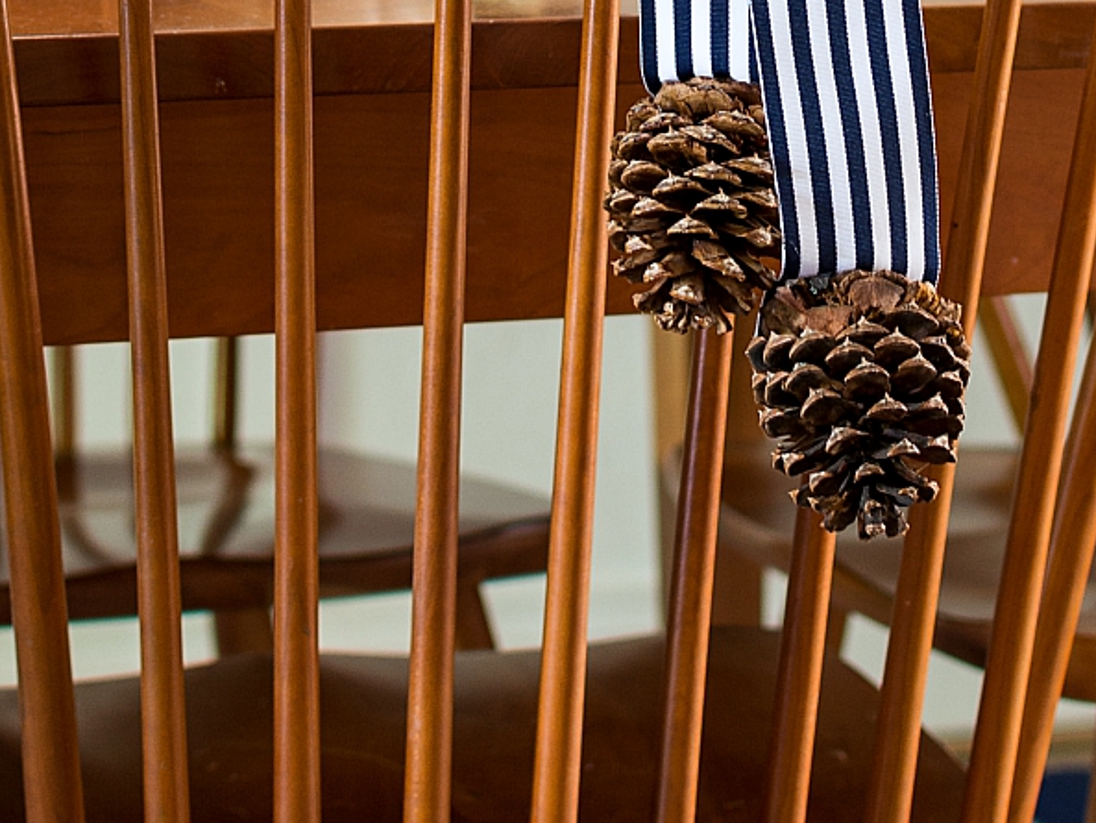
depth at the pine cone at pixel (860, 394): 1075 millimetres.
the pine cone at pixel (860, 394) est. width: 61 millimetres.
